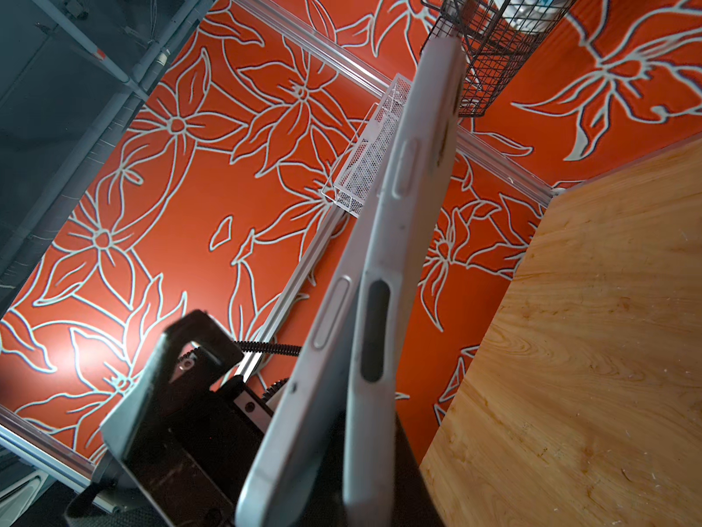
Prompt: Figure out whether the spot at pixel (488, 434) or the spot at pixel (303, 437) is nearer the camera.
Response: The spot at pixel (303, 437)

Prompt: Figure out whether the spot at pixel (193, 185) or the spot at pixel (637, 300) is nearer the camera.
Response: The spot at pixel (637, 300)

Prompt: Figure out whether the spot at pixel (628, 486) or the spot at pixel (474, 351) is nearer the camera.
Response: The spot at pixel (628, 486)

Prompt: What's the depth of the spot at pixel (443, 445) in this frame?
Response: 22.8in

Prompt: Roughly how far is the spot at pixel (488, 434) from the spot at pixel (628, 486) in the actual scene?
Response: 8.8in

Prompt: Report the point-to-point distance between the spot at pixel (193, 185) and the spot at pixel (443, 445).
Response: 29.9in

